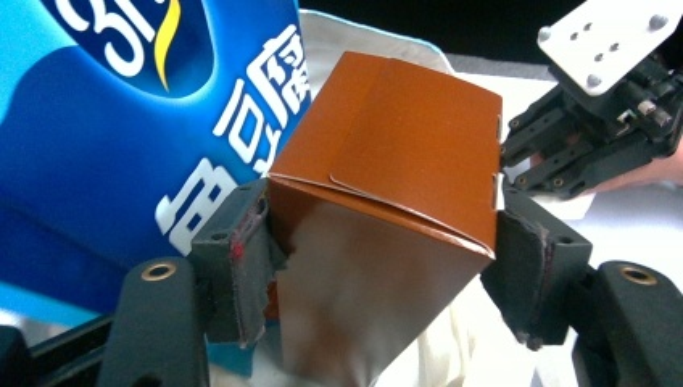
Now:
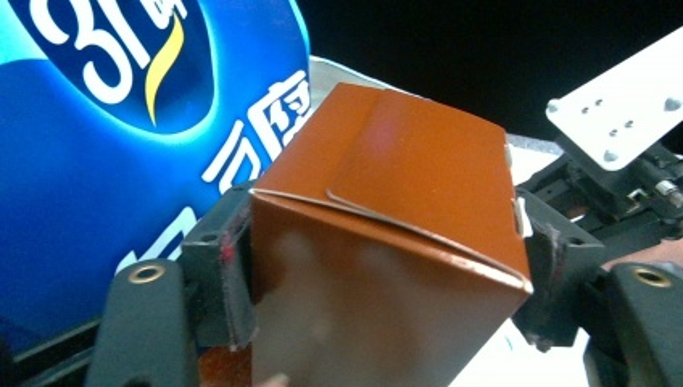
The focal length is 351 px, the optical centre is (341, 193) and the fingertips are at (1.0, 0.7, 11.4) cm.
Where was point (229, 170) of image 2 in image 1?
[236, 124]
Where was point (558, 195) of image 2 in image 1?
[553, 124]
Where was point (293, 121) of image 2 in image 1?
[290, 74]
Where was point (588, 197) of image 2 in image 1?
[581, 123]
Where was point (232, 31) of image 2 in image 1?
out of view
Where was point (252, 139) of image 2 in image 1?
[253, 94]
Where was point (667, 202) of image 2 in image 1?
[653, 121]
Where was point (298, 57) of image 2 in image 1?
[287, 12]
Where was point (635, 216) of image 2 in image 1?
[624, 138]
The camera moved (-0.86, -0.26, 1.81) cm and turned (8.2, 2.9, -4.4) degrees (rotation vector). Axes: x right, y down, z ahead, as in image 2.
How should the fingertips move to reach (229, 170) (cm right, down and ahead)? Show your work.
In image 1: (236, 124)
Lens distortion: small
Without the rotation = (236, 124) rotated by (-8.2, -2.9, 4.4) degrees = (222, 166)
Disparity in x = 222 - 229 = -7 px, too small to triangulate
Estimated depth ≈ 12.4 cm
Right of the camera = (x - centre x) * depth / focal length = (229 - 341) * 12.4 / 351 = -4.0 cm
Down from the camera = (y - centre y) * depth / focal length = (170 - 193) * 12.4 / 351 = -0.8 cm
From the fingertips = (right, down, depth) - fingertips = (-4.0, -0.8, 12.4) - (1.0, 0.7, 11.4) = (-5.0, -1.5, 1.0) cm
Would the fingertips close on that exact spot? maybe
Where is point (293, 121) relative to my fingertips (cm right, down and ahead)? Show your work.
In image 1: (290, 74)
Lens distortion: small
Without the rotation = (290, 74) rotated by (-8.2, -2.9, 4.4) degrees = (281, 123)
Disparity in x = 281 - 293 = -12 px
Pixels from centre = 281 - 341 = -60 px
Depth = (focal length * move right - pixels from centre * move ahead) / disparity = (351 * (-0.86) - (-60) * 1.81) / (-12) = (-301.86 - (-108.6)) / (-12) = -193.26 / (-12) = 16.1 cm
Right of the camera = (x - centre x) * depth / focal length = (293 - 341) * 16.1 / 351 = -2.2 cm
Down from the camera = (y - centre y) * depth / focal length = (121 - 193) * 16.1 / 351 = -3.3 cm
From the fingertips = (right, down, depth) - fingertips = (-2.2, -3.3, 16.1) - (1.0, 0.7, 11.4) = (-3.2, -4.0, 4.7) cm
Would the fingertips close on that exact spot? no
